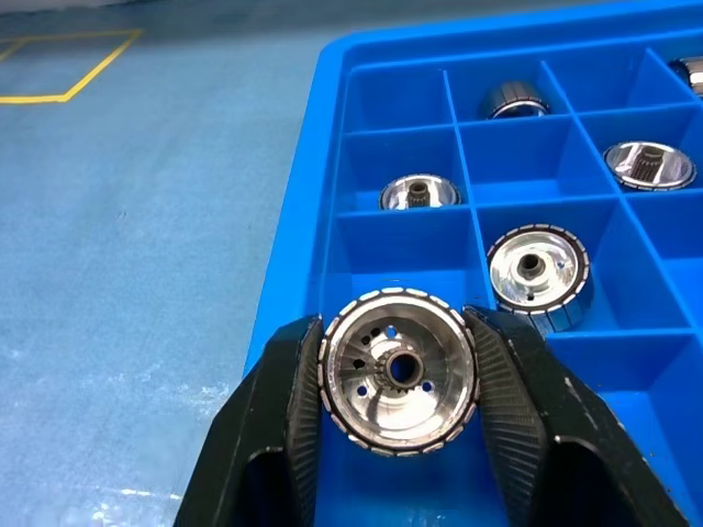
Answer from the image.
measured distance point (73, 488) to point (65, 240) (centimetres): 14.3
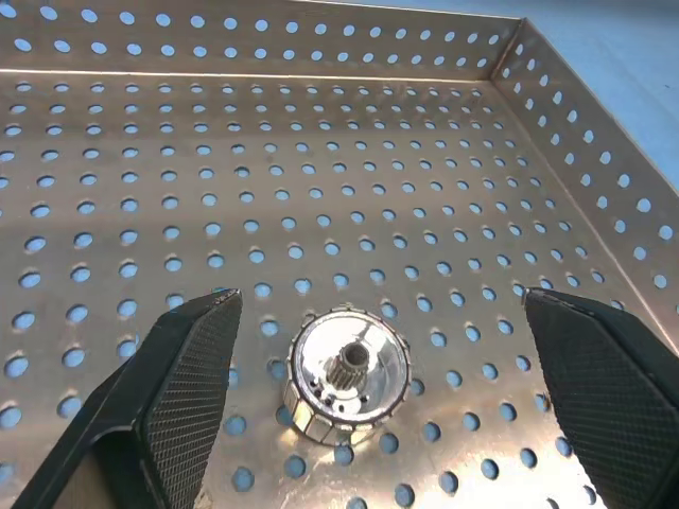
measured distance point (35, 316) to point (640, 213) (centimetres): 29.0
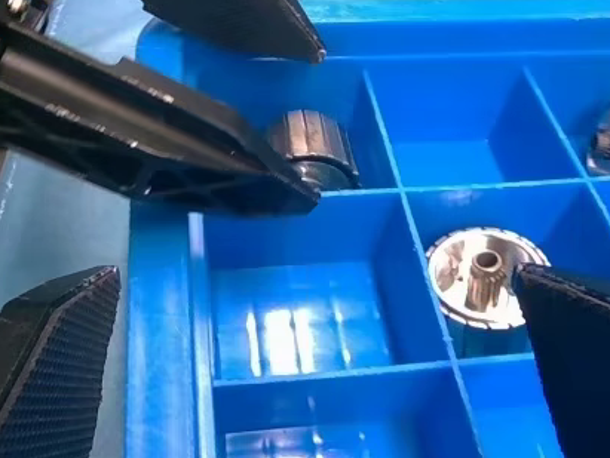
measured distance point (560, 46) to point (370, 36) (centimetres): 6.5
